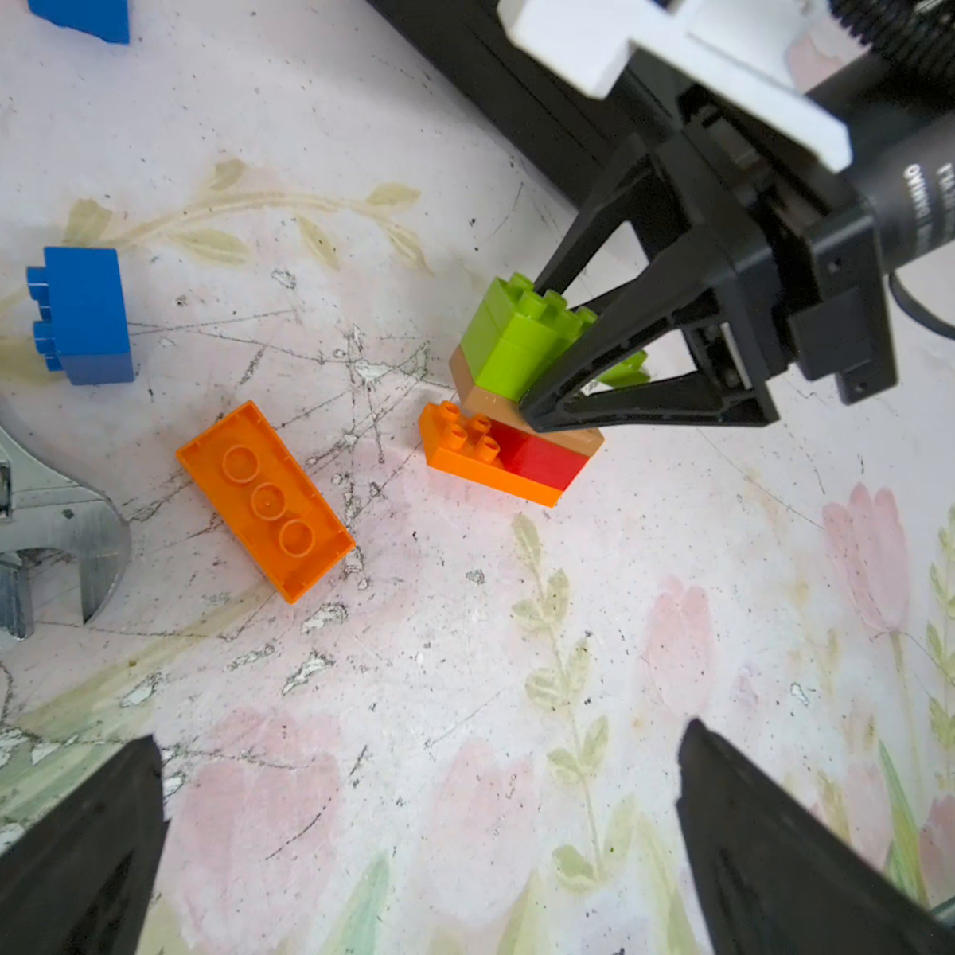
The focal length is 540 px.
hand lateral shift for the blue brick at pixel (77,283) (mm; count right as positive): -103
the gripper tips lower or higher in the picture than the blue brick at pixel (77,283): lower
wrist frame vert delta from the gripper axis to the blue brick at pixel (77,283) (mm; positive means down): -61
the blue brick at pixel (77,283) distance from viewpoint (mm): 159
